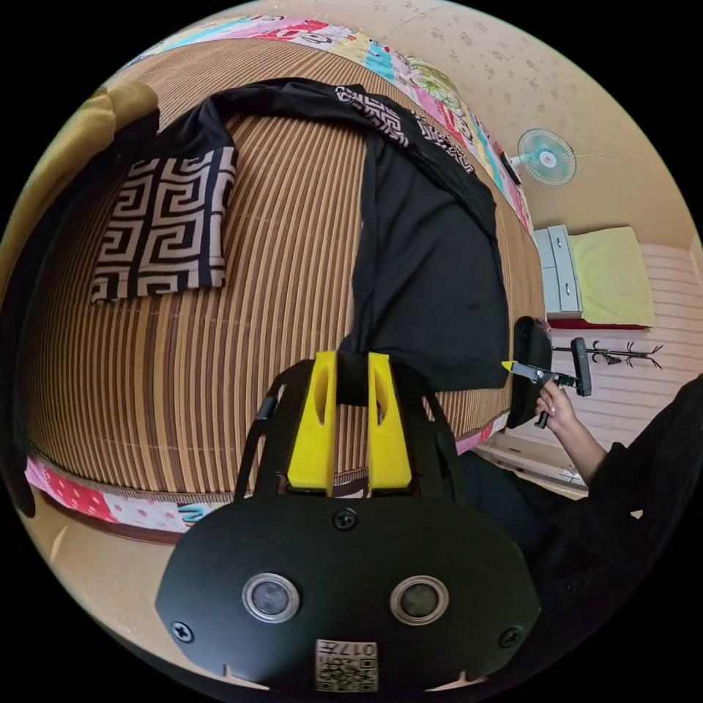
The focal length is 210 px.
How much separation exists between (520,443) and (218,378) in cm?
300.9

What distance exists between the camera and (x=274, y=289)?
16.4 centimetres

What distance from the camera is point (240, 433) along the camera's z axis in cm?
15.4

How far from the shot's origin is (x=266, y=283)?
160 millimetres

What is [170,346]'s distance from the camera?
12.1cm

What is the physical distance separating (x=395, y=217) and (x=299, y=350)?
21.2 cm

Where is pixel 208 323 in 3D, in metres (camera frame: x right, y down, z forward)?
(-0.114, -0.029, 0.136)

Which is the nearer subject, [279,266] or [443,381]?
[279,266]

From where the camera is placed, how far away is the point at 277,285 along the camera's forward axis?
16.5 centimetres

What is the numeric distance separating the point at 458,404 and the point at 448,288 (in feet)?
0.644

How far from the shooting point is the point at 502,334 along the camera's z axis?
1.333 ft

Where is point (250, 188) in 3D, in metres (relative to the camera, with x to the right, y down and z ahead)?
(-0.098, -0.161, 0.138)

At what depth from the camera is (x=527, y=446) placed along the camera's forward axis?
1853 mm

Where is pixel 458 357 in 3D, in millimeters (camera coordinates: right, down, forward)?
(165, -4, 303)

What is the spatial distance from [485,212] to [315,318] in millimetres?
512

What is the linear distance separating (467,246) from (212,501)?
54.2 cm

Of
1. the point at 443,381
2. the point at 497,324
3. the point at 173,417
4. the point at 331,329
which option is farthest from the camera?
the point at 497,324

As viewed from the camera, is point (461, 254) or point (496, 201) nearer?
point (461, 254)

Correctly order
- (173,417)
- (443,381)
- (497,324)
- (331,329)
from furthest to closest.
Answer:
(497,324) > (443,381) > (331,329) > (173,417)

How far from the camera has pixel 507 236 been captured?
1.682 feet

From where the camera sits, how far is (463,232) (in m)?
0.329

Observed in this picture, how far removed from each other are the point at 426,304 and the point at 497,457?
94.18 inches

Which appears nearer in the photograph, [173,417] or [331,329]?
[173,417]
